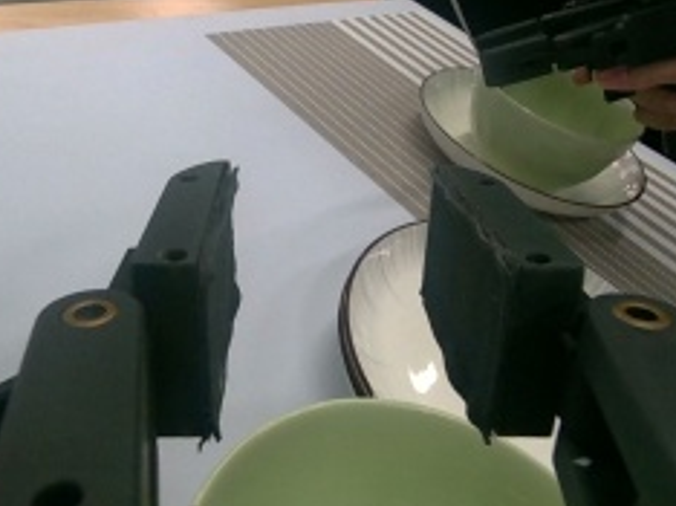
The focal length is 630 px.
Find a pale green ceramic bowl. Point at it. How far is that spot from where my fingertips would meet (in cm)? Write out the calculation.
Where the fingertips would meet: pixel (346, 235), depth ≈ 11.2 cm
Pale green ceramic bowl: pixel (553, 131), depth ≈ 40.0 cm
Forward = object depth - fingertip depth = 40.0 - 11.2 = 28.8 cm
Right of the fingertips ≈ 15.8 cm
Down from the fingertips ≈ -6.2 cm
Total distance = sqrt(forward^2 + right^2 + down^2) = sqrt(28.8^2 + 15.8^2 + (-6.2)^2) = 33.4 cm
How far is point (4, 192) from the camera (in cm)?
33.2
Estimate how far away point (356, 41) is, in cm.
59.9
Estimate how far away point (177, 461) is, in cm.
24.6
